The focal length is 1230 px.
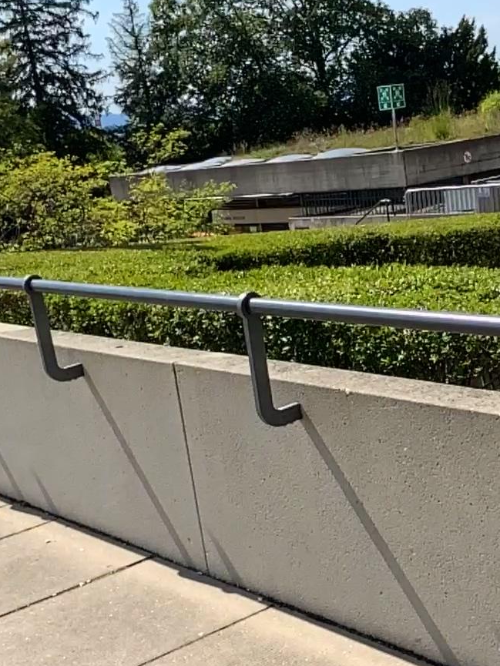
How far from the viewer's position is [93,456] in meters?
4.77

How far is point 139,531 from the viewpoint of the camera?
458 centimetres

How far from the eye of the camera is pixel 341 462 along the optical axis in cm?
352

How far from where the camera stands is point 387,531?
3.42 meters

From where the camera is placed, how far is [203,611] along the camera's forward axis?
3.99 meters

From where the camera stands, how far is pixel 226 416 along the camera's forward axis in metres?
3.98
